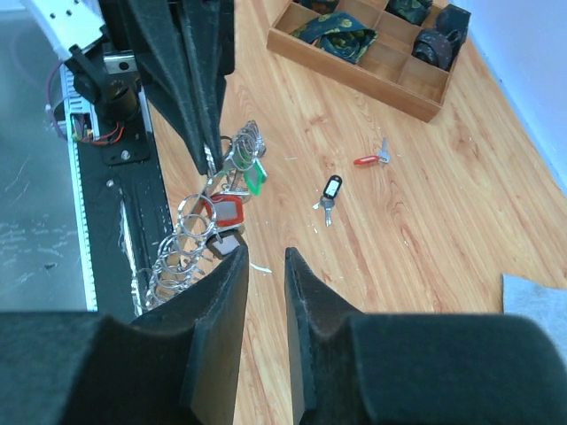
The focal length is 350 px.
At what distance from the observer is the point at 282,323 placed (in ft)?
1.615

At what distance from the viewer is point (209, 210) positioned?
192 mm

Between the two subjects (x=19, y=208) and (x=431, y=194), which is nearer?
(x=19, y=208)

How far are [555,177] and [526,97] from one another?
17.6cm

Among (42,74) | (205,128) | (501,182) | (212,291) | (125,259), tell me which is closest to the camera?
(212,291)

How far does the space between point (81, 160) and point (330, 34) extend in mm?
479

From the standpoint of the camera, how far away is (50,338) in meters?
0.032

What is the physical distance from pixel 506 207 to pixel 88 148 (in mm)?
724

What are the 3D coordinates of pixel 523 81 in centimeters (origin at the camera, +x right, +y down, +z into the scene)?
(50.1, -26.6, 70.5)

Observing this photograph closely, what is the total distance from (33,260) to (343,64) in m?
0.588

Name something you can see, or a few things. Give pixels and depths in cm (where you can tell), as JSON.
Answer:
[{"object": "black tag", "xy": [330, 189], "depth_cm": 57.4}, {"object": "keyring", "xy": [184, 239]}, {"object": "red tag", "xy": [368, 160], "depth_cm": 60.5}]

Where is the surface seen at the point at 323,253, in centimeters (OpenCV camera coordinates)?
(6.7, 6.8, 53.9)

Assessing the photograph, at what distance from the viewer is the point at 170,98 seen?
0.204 m

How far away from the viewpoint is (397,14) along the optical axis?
68.9 cm

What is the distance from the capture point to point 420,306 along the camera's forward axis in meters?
0.531

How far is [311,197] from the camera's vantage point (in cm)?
57.1

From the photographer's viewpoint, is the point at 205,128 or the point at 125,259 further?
the point at 125,259

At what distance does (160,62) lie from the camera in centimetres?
16.3
